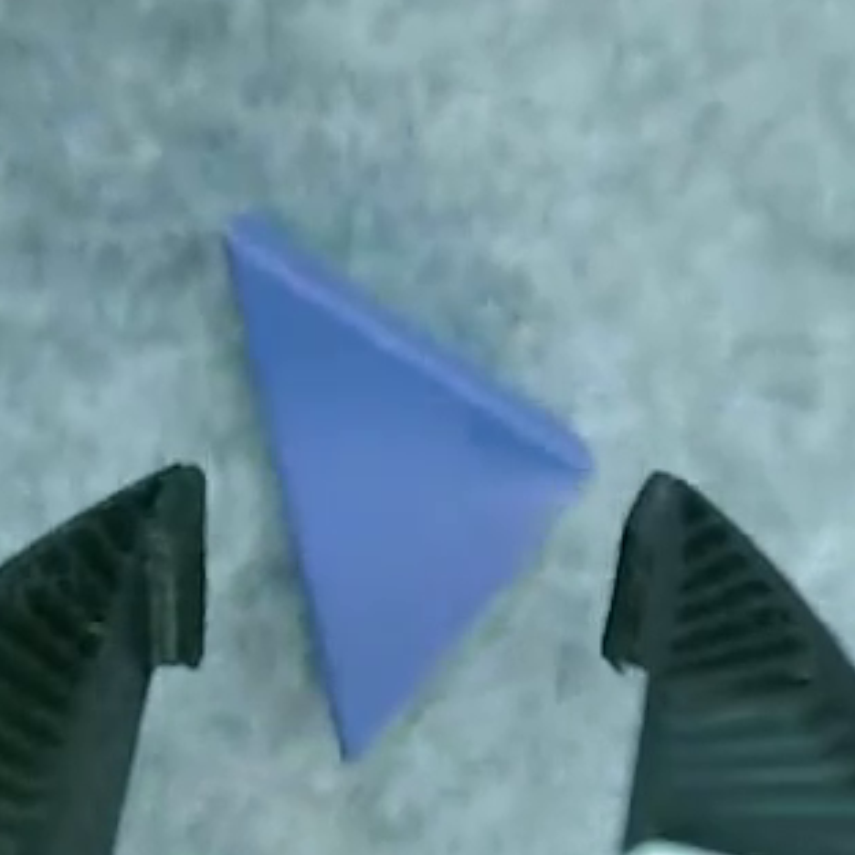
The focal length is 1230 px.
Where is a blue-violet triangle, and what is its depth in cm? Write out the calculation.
Location: (401, 467)
Edge pixels: (283, 490), (566, 424)
Size in pixels = sqrt((566 - 283)^2 + (490 - 424)^2) = 291 px
Actual size ≈ 3.1 cm
Depth = focal length * actual size / size in pixels = 1230 * 3.1 / 291 = 13.1 cm
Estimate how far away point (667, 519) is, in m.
0.112
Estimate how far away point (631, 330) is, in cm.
13.6
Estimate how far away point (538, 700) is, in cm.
14.8
